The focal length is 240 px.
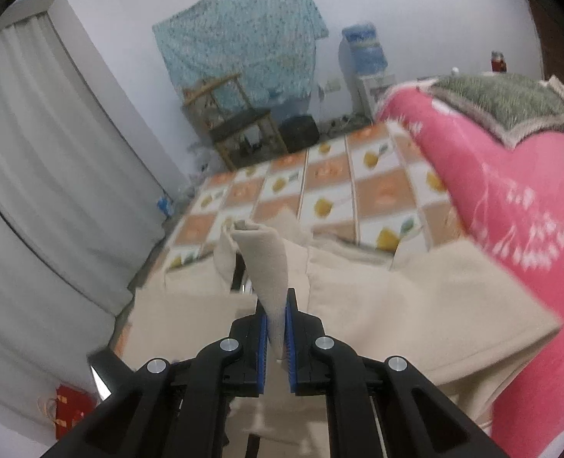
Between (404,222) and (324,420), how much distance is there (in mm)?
264

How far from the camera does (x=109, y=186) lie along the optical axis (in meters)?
1.23

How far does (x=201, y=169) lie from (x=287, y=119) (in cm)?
77.3

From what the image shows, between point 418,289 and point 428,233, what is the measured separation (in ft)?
0.33

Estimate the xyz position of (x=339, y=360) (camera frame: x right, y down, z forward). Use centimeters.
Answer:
(1.9, 4.3, 6.7)

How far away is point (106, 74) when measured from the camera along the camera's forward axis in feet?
3.38

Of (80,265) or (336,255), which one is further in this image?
(80,265)

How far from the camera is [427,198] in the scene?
0.30m

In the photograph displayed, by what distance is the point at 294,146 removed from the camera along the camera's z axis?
5.171 feet

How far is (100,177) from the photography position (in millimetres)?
1168

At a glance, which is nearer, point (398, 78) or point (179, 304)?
point (179, 304)

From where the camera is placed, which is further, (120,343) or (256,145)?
(256,145)

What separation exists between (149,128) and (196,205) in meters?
1.29

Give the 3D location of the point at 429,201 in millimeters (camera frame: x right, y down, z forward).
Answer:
(216, -43, 296)

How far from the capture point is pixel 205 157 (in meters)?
1.80

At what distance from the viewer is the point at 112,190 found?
1.25m

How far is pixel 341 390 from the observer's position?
0.06 meters

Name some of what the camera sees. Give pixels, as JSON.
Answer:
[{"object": "pink floral blanket", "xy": [507, 225]}]
